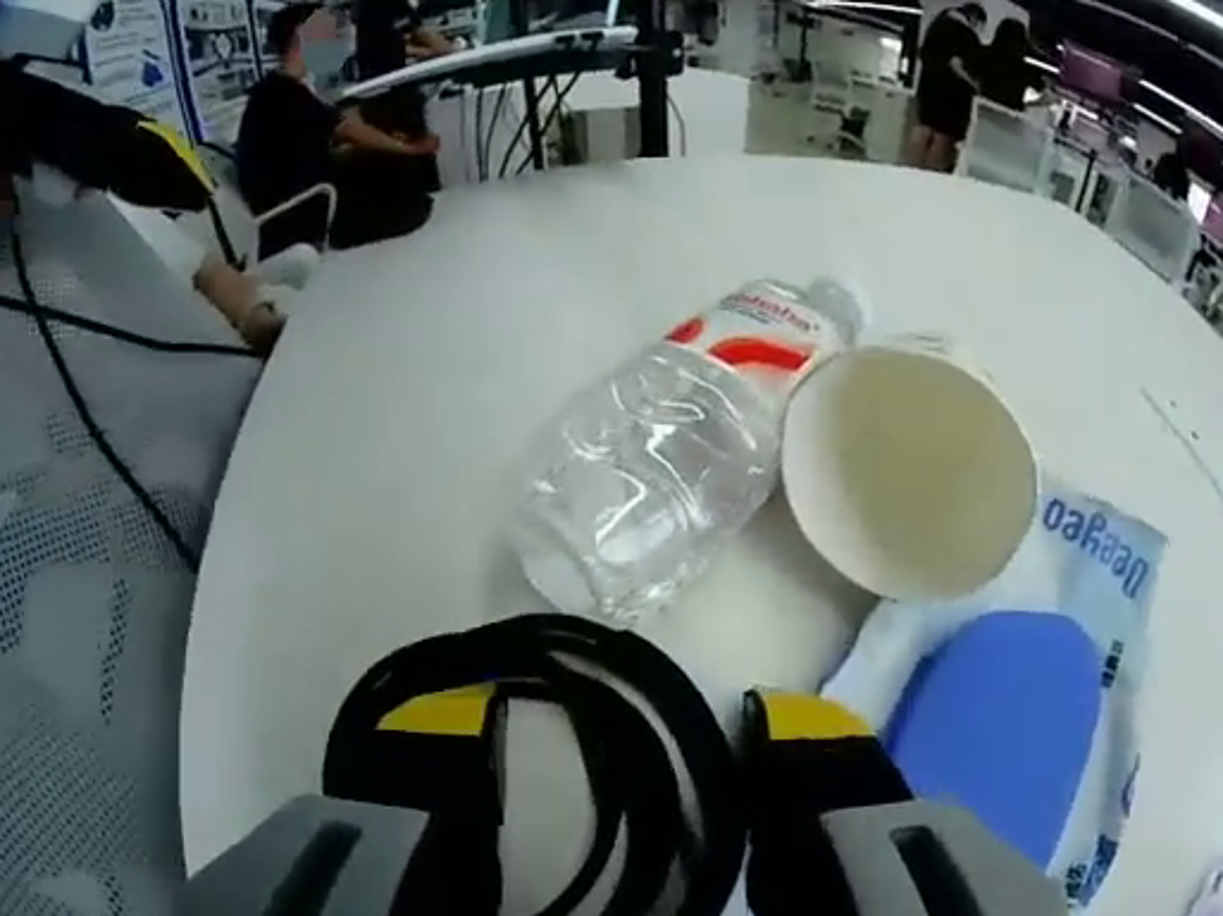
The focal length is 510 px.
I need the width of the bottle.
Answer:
54 millimetres
